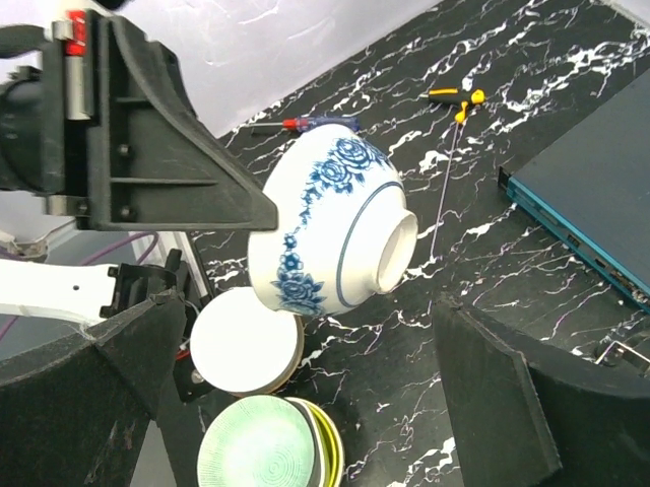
is the spot at pixel 158,67 nearer to camera compared to the spot at pixel 215,344 Answer: yes
400 millimetres: is the spot at pixel 519,21 farther than that from the camera? Answer: yes
The spot at pixel 176,394 is how far from the camera? [mm] Spell it out. Answer: five hundred seventy millimetres
Estimate how far from the lens the spot at pixel 520,43 is. [mm] Spell it out. Answer: six hundred fifty-one millimetres
